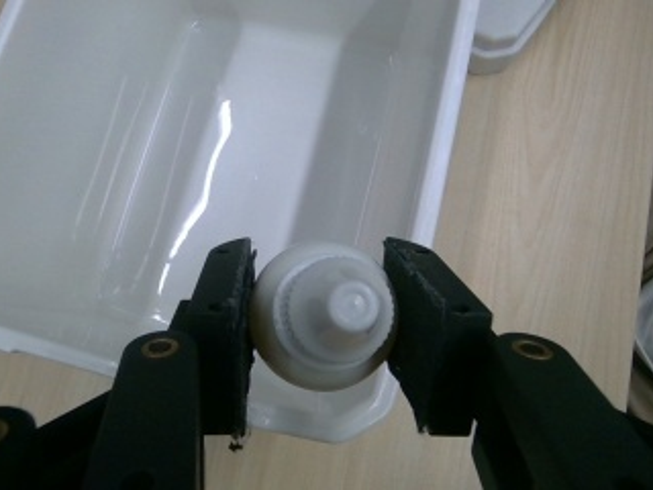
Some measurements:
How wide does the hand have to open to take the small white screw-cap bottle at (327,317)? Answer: About 2.8 cm.
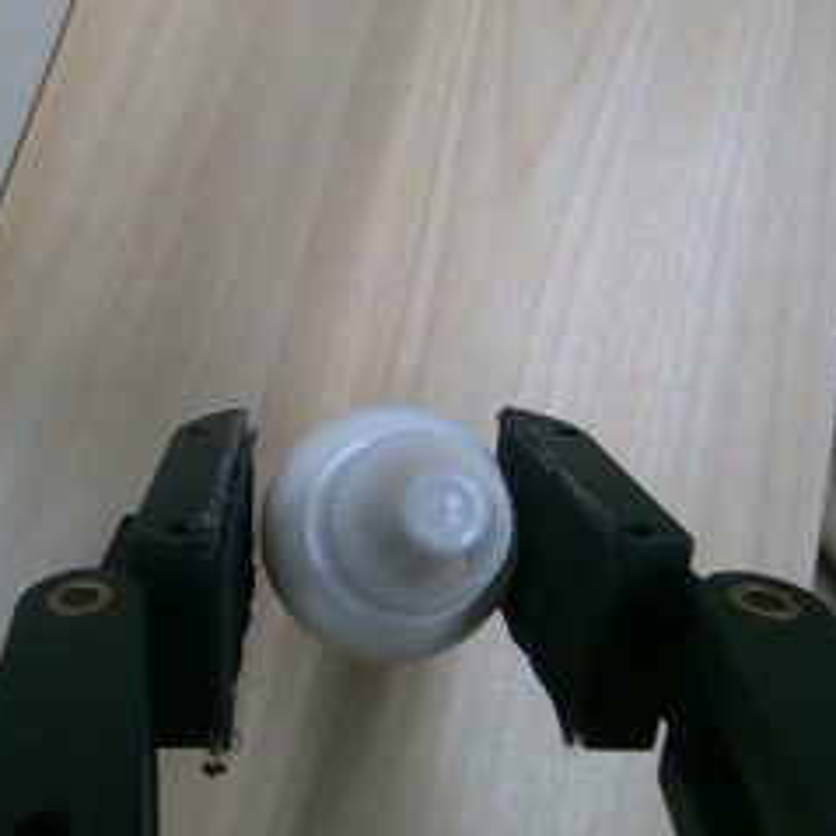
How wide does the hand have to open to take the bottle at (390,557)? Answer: About 2.9 cm.
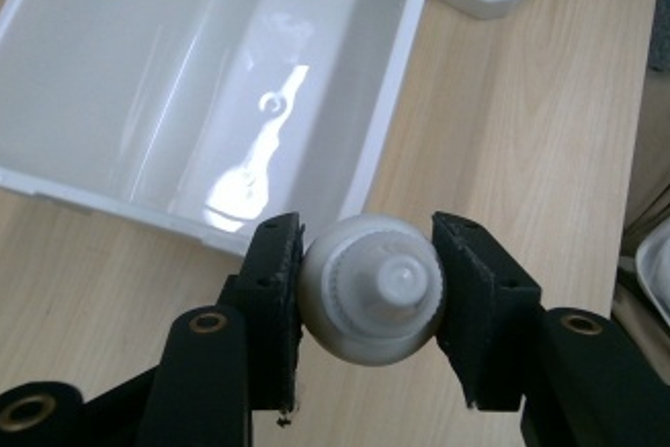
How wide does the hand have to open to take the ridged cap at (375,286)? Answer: About 2.8 cm.
